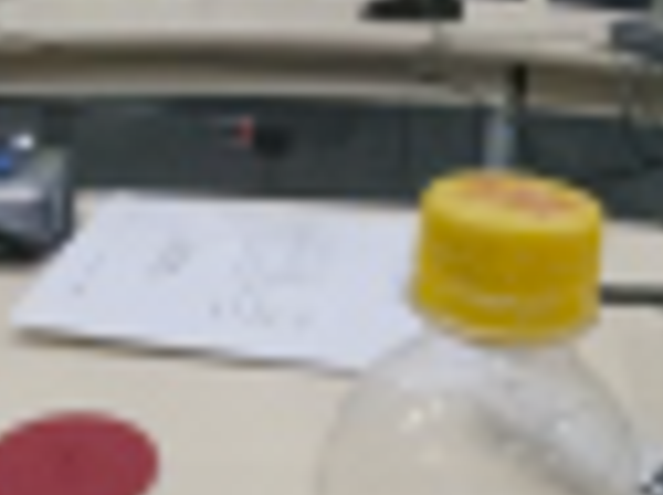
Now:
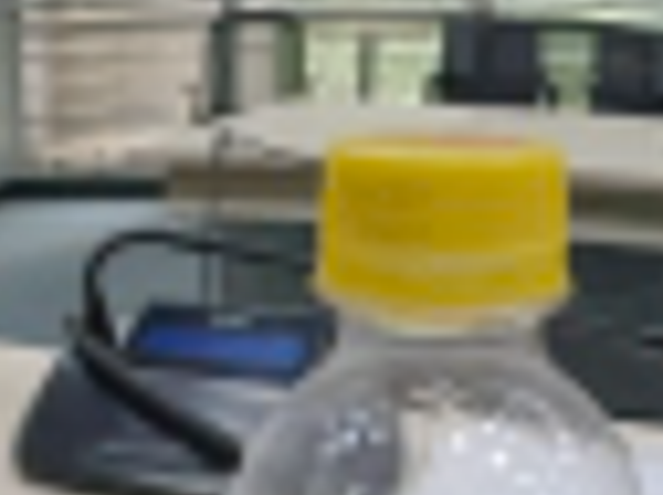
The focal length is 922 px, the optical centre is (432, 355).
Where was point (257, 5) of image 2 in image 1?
out of view
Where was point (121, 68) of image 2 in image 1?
out of view
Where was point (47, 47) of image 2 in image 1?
out of view
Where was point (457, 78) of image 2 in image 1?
out of view
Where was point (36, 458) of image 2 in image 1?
out of view
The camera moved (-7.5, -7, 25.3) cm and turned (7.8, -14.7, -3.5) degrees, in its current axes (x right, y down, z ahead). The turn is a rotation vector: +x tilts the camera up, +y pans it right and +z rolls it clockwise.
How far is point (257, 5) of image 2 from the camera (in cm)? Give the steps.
Same point in image 1: out of view, so can't triangulate
Depth by eye ≈ 472.8 cm
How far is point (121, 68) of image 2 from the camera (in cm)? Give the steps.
Same point in image 1: out of view, so can't triangulate
Depth by eye ≈ 486.7 cm
